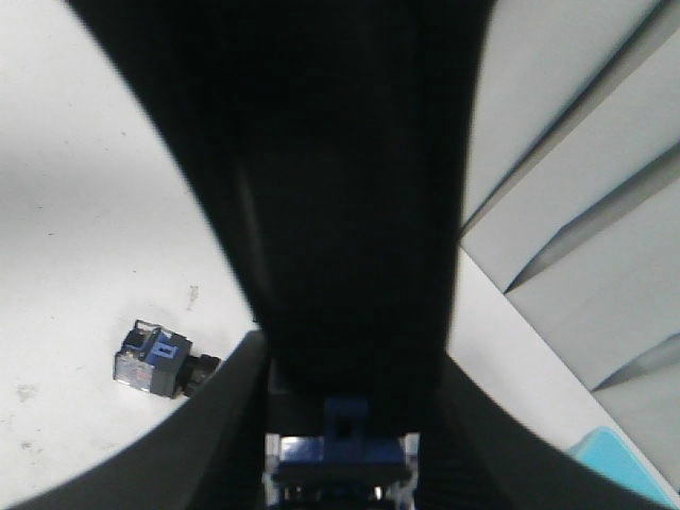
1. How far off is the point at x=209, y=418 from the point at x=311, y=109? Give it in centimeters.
5.0 centimeters
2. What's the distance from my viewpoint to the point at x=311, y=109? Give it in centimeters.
6.5 centimeters
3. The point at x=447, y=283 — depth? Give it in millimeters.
92 millimeters
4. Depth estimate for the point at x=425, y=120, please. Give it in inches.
2.7 inches
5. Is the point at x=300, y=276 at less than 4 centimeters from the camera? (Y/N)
N
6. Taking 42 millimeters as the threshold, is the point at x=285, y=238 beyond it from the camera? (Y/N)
Y
